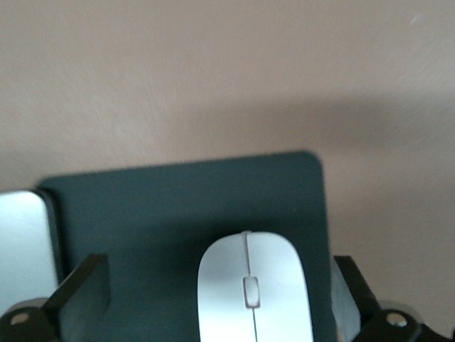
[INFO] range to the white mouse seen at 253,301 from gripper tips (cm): 4.7
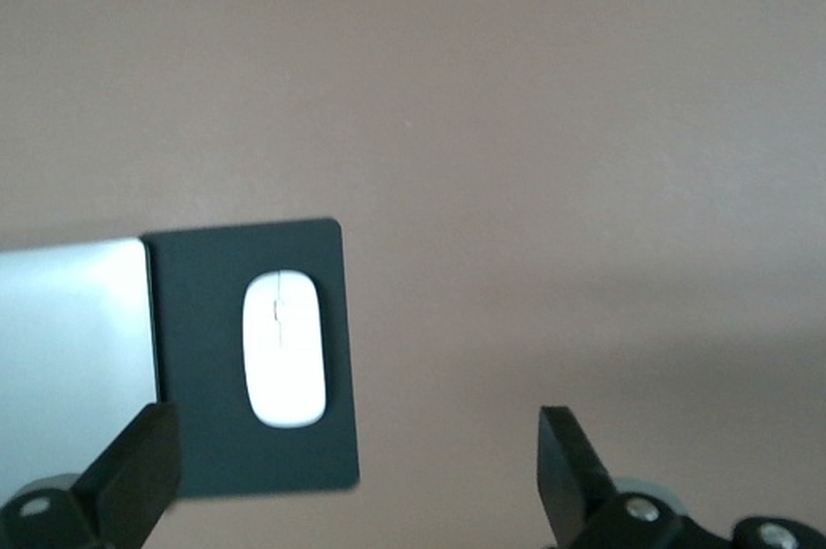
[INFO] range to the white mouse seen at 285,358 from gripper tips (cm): 30.7
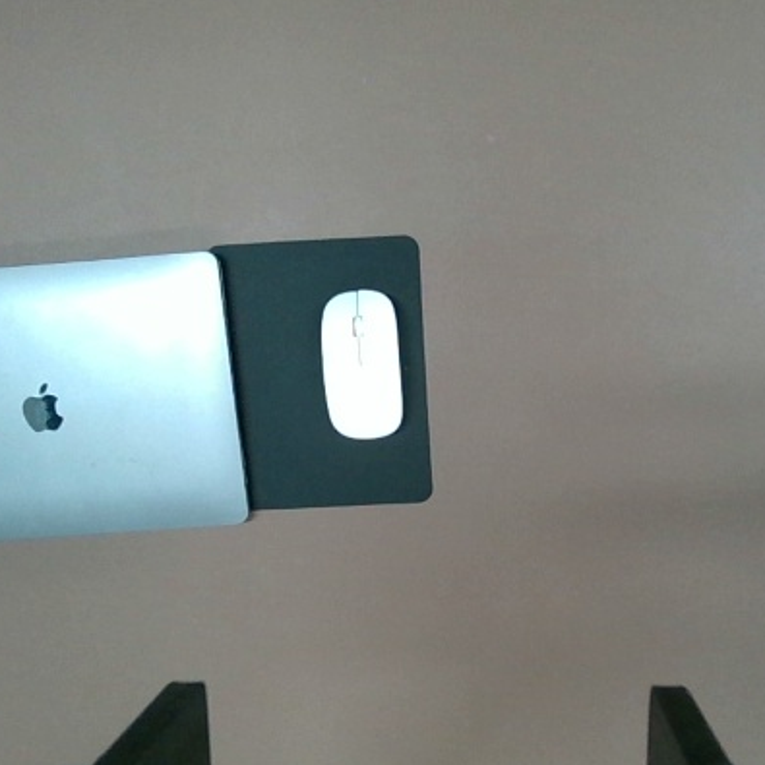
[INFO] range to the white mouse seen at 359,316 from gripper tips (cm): 44.5
